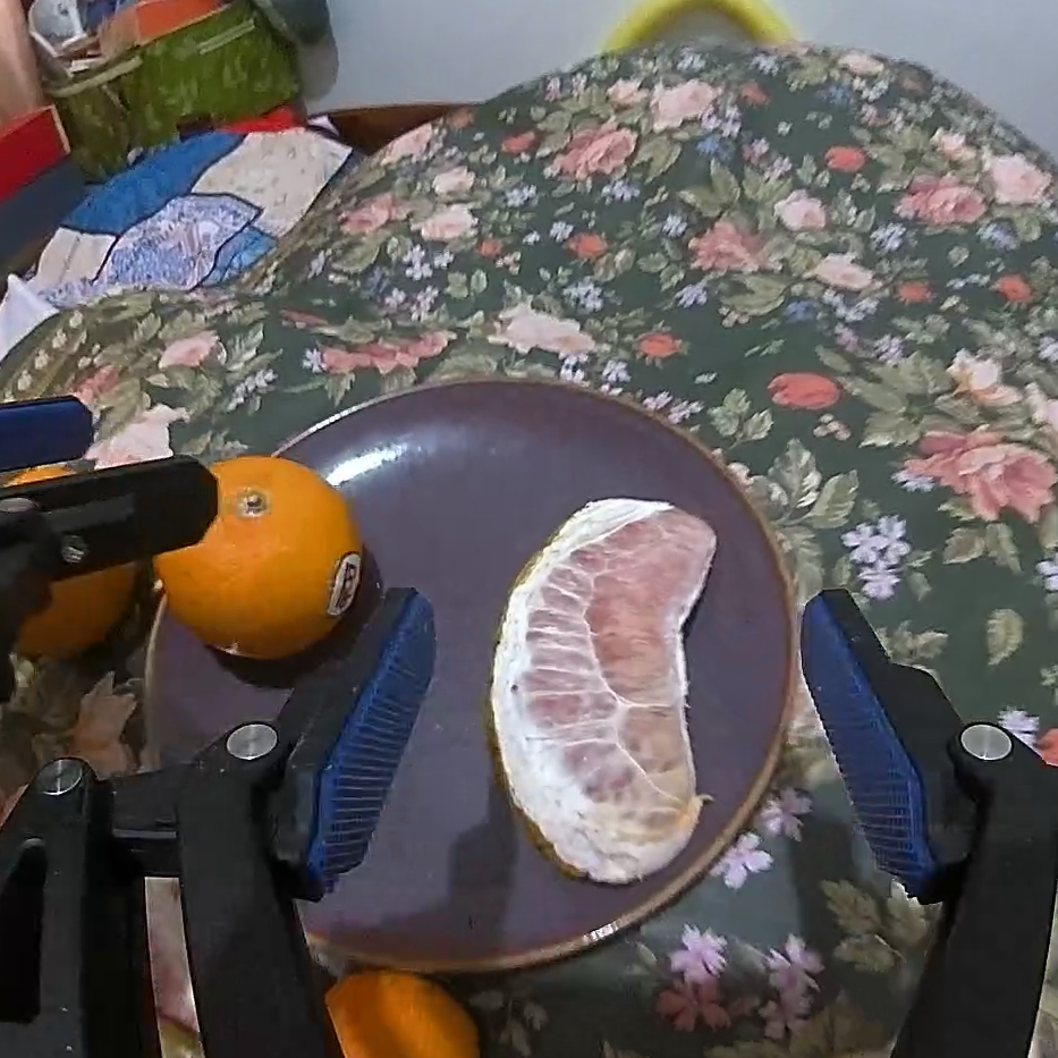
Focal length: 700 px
Working left-to-right across the frame, which of the peeled pomelo segment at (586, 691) and the large orange at (271, 578) gets handled last, the large orange at (271, 578) or the peeled pomelo segment?

the peeled pomelo segment

Which side of the large orange at (271, 578), left or right in the image, would need padding to protect it from a sideways knock against the peeled pomelo segment?

right

